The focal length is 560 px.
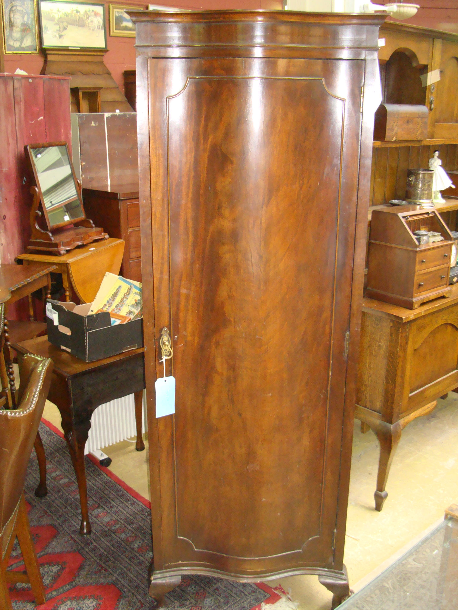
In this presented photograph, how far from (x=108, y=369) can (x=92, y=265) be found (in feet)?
5.99

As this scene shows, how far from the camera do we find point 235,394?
1.73 metres

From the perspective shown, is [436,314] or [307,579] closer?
[307,579]

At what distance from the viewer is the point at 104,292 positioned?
240cm

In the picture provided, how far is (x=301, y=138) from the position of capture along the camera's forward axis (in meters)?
1.54

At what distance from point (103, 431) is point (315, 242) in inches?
69.7

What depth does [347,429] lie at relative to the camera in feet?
5.96

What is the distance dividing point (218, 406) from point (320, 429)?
35 cm

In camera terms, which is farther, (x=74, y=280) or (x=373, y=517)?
(x=74, y=280)

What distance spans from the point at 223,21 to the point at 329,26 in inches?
11.0

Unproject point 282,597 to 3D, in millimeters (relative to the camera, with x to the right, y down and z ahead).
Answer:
(199, 1092, 2090)

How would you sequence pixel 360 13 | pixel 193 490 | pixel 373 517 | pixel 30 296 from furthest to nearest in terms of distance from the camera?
pixel 30 296
pixel 373 517
pixel 193 490
pixel 360 13

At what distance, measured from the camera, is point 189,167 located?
156cm

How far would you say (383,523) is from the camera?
2547 mm

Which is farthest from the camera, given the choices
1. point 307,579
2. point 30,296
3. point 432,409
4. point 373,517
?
point 30,296

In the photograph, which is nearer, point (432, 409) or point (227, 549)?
point (227, 549)

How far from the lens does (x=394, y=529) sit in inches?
98.8

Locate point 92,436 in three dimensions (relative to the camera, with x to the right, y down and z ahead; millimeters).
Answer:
(-694, 670, 2857)

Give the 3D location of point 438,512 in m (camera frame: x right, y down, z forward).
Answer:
(0.98, 0.97, 2.61)

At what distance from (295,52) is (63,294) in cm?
296

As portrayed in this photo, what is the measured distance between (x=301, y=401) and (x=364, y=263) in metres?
0.47

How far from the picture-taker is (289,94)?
149 centimetres

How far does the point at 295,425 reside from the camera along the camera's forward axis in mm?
1776
